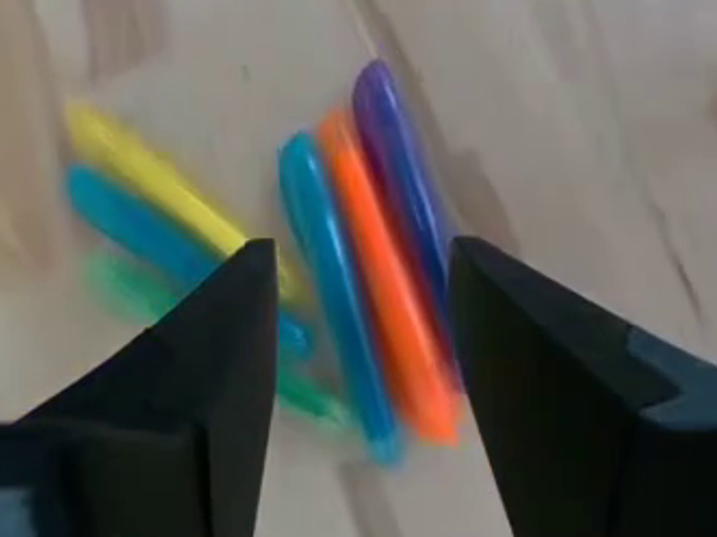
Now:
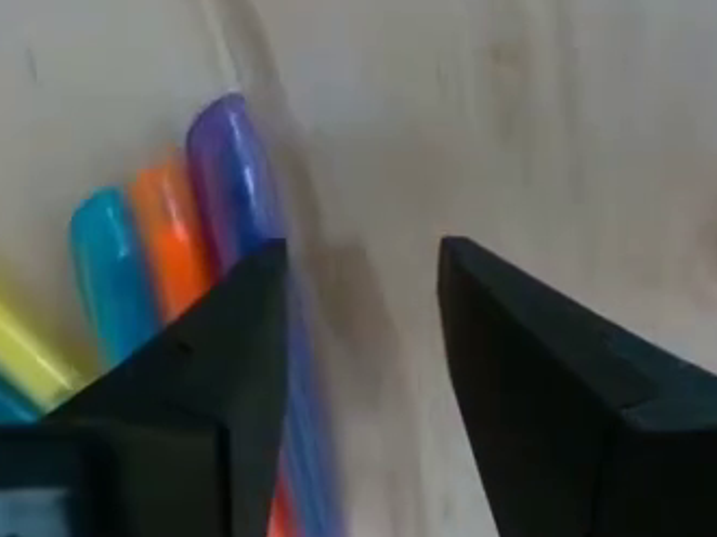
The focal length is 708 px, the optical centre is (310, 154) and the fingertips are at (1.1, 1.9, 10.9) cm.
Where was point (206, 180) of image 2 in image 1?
[366, 119]
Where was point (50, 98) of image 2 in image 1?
[257, 85]
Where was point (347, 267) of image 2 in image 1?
[466, 169]
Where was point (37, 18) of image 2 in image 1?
[249, 39]
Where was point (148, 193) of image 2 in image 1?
[329, 131]
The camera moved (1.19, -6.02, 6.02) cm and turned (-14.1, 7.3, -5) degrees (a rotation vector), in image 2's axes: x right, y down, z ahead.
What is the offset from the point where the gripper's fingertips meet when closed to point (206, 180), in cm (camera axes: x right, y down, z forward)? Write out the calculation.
In image 1: (366, 119)
Lens distortion: small
With the camera's turn undone = (366, 119) rotated by (14.1, -7.3, 5) degrees = (287, -60)
Parallax in y = -60 − 180 = -240 px
Pixels from centre = -60 − 154 = -214 px
Depth = (focal length × move down − pixels from centre × move ahead) / parallax = (708 × (-6.02) − (-214) × 6.02) / (-240) = (-4262.16 − (-1288.28)) / (-240) = -2973.88 / (-240) = 12.4 cm
Right of the camera = (x − centre x) × depth / focal length = (206 − 310) × 12.4 / 708 = -1.8 cm
Down from the camera = (y − centre y) × depth / focal length = (180 − 154) × 12.4 / 708 = 0.5 cm
From the fingertips = (right, down, depth) − fingertips = (-1.8, 0.5, 12.4) − (1.1, 1.9, 10.9) = (-2.9, -1.4, 1.5) cm
Between the fingers? no
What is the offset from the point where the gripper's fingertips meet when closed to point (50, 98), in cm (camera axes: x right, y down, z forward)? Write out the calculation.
In image 1: (257, 85)
Lens distortion: small
With the camera's turn undone = (257, 85) rotated by (14.1, -7.3, 5) degrees = (173, -111)
Parallax in y = -111 − 98 = -209 px
Pixels from centre = -111 − 154 = -265 px
Depth = (focal length × move down − pixels from centre × move ahead) / parallax = (708 × (-6.02) − (-265) × 6.02) / (-209) = (-4262.16 − (-1595.3)) / (-209) = -2666.86 / (-209) = 12.8 cm
Right of the camera = (x − centre x) × depth / focal length = (50 − 310) × 12.8 / 708 = -4.7 cm
Down from the camera = (y − centre y) × depth / focal length = (98 − 154) × 12.8 / 708 = -1.0 cm
From the fingertips = (right, down, depth) − fingertips = (-4.7, -1.0, 12.8) − (1.1, 1.9, 10.9) = (-5.8, -2.9, 1.9) cm
Between the fingers? no
